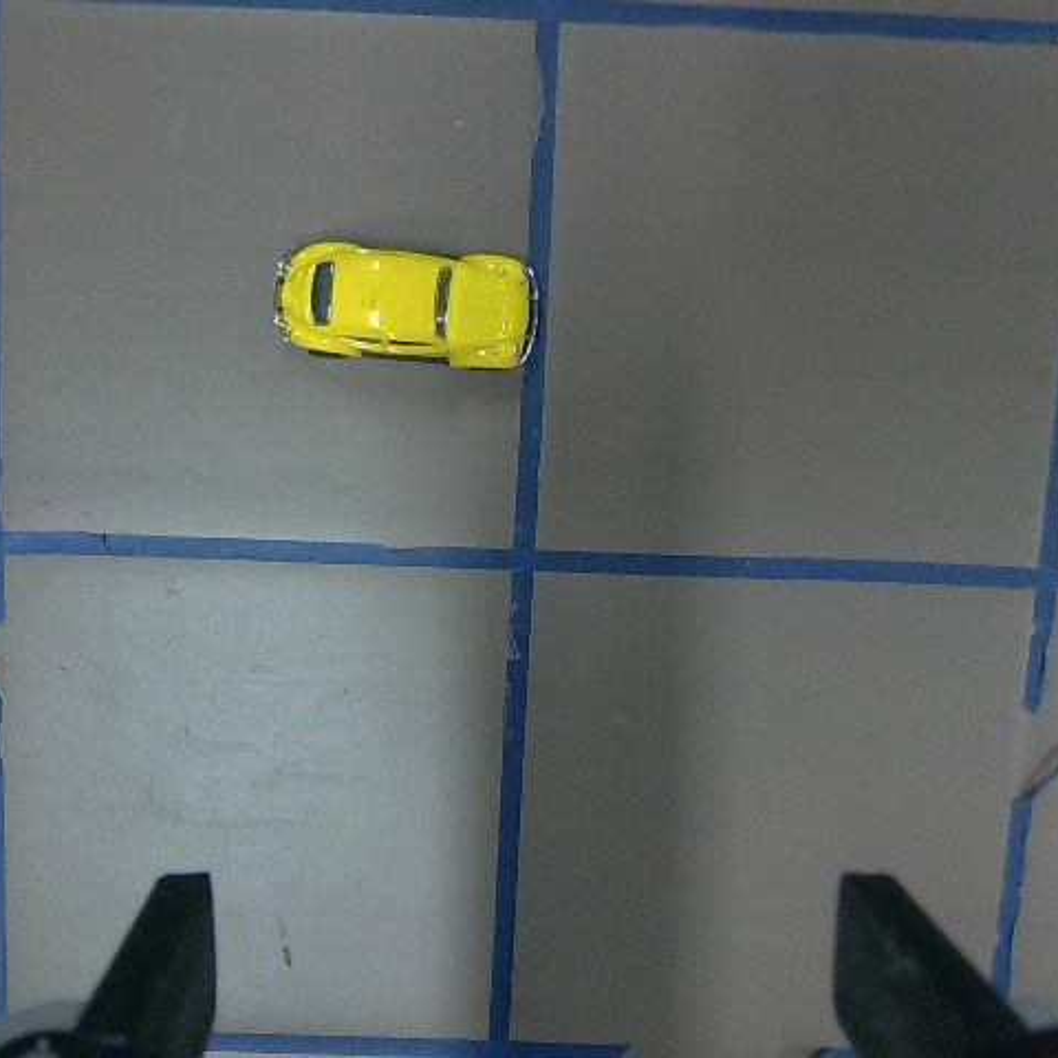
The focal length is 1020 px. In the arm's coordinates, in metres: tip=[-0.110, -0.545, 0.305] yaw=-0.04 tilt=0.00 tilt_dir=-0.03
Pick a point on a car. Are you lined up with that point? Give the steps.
Car: pixel (351, 298)
Spot straight below the gripper: (463, 587)
Offset right in the image: about -0.046 m
Offset up in the image: about 0.126 m
Image right, in the arm's axes = (cos(yaw), sin(yaw)) = (cos(-0.04), sin(-0.04)) = (0.999, -0.040)
Image up, in the arm's axes = (-sin(yaw), cos(yaw)) = (0.040, 0.999)
Move = offset right * image right + offset up * image up = -0.046 * (0.999, -0.040) + 0.126 * (0.040, 0.999) = (-0.041, 0.128) m
New position = tip + move = (-0.110, -0.545) + (-0.041, 0.128) = (-0.151, -0.417) m
Distance to move = sqrt((-0.041)^2 + 0.128^2) = 0.134 m
Lined up (within 0.02 m)? 0.134 >= 0.02, so no
